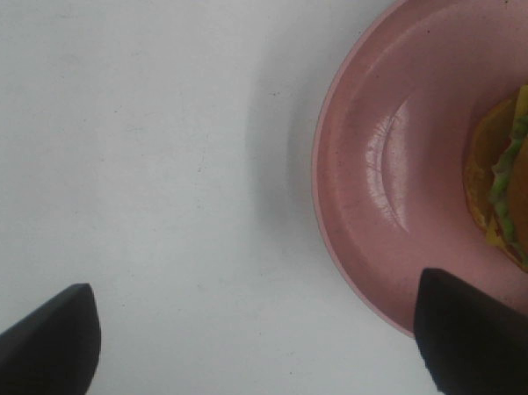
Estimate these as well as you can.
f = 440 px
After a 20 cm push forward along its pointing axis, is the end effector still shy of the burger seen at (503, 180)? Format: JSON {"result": false}
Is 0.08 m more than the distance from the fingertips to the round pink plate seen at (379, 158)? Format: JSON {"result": false}
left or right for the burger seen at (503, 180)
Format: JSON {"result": "right"}
